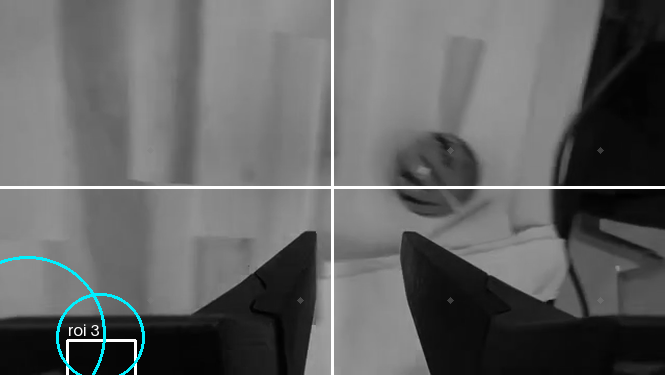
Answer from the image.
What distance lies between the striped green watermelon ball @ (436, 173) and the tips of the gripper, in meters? 0.127 m
